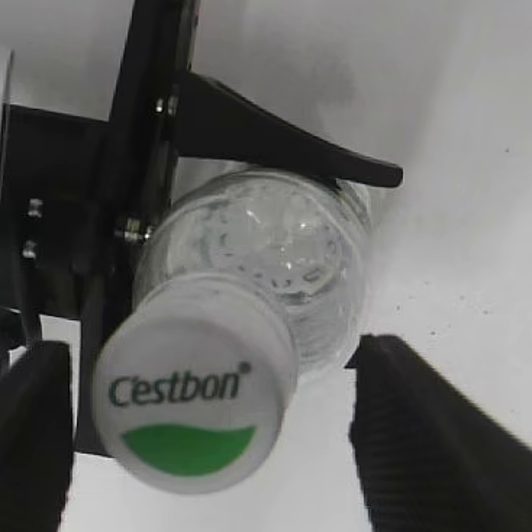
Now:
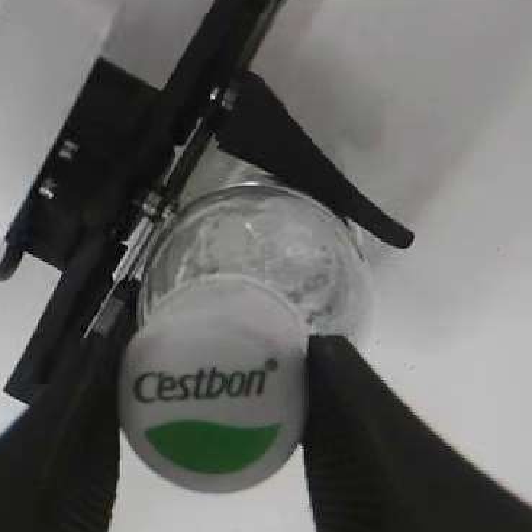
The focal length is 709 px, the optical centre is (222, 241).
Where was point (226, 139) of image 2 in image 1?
[182, 144]
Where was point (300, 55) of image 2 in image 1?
[248, 38]
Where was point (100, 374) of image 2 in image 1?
on the gripper
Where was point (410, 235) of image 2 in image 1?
[399, 171]
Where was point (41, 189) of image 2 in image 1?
[24, 252]
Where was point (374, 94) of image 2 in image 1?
[331, 49]
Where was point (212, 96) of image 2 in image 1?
[158, 108]
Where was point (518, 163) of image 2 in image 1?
[495, 63]
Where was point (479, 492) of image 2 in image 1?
on the gripper
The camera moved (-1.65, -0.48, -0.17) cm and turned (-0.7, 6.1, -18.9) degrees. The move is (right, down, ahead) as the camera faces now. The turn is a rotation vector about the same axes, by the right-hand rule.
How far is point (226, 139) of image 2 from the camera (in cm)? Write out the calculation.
In image 1: (182, 144)
Lens distortion: small
With the camera's turn undone = (182, 144) rotated by (0.7, -6.1, 18.9) degrees = (142, 114)
Disparity in x = 142 - 226 = -84 px
Pixels from centre = 142 - 222 = -80 px
Depth = (focal length · move right - pixels from centre · move ahead) / disparity = (709 · (-1.65) - (-80) · (-0.17)) / (-84) = (-1169.85 - 13.6) / (-84) = -1183.45 / (-84) = 14.1 cm
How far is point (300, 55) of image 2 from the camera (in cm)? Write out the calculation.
In image 1: (248, 38)
Lens distortion: small
With the camera's turn undone = (248, 38) rotated by (0.7, -6.1, 18.9) degrees = (240, 36)
Disparity in x = 240 - 300 = -60 px
Pixels from centre = 240 - 222 = 18 px
Depth = (focal length · move right - pixels from centre · move ahead) / disparity = (709 · (-1.65) - 18 · (-0.17)) / (-60) = (-1169.85 - (-3.06)) / (-60) = -1166.79 / (-60) = 19.4 cm
